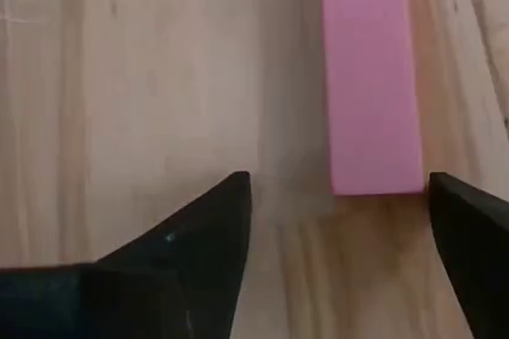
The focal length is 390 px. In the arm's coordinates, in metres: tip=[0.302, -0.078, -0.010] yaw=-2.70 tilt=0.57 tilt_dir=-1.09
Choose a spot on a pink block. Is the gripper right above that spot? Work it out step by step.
Pink block: pixel (369, 46)
Going straight down, the gripper lands at: (351, 188)
Offset right in the picture ≈ 0.004 m
Offset up in the picture ≈ 0.037 m
Picture right, in the arm's axes = (cos(yaw), sin(yaw)) = (cos(-2.70), sin(-2.70)) = (-0.904, -0.427)
Picture up, in the arm's axes = (-sin(yaw), cos(yaw)) = (0.427, -0.904)
Move = offset right * picture right + offset up * picture up = 0.004 * (-0.904, -0.427) + 0.037 * (0.427, -0.904) = (0.012, -0.035) m
Goal = tip + move = (0.302, -0.078) + (0.012, -0.035) = (0.314, -0.113) m
Distance to move = sqrt(0.012^2 + (-0.035)^2) = 0.037 m
Lined up (within 0.02 m)? 0.037 >= 0.02, so no
